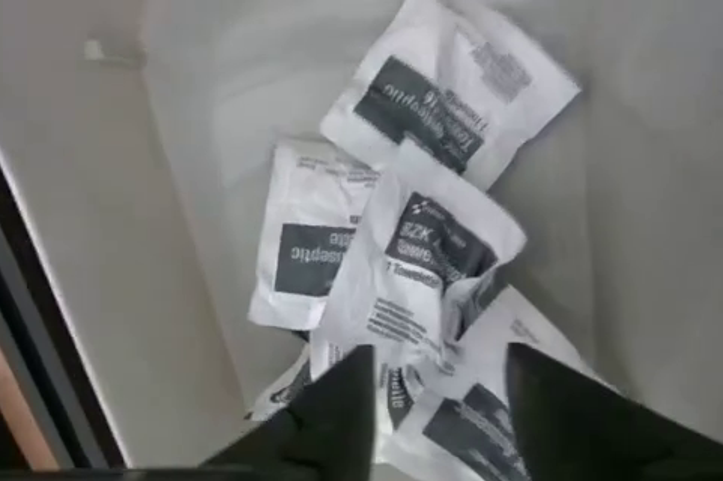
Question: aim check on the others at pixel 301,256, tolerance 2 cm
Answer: No.

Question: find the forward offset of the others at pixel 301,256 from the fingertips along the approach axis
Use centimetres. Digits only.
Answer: 3.1

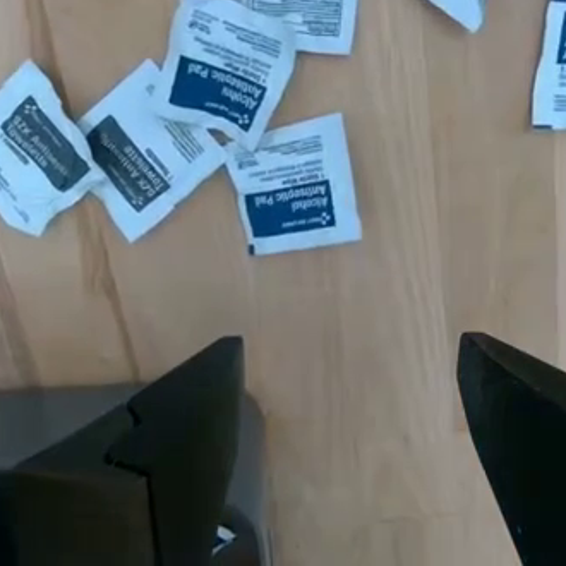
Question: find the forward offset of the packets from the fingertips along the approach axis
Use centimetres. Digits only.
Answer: 12.1

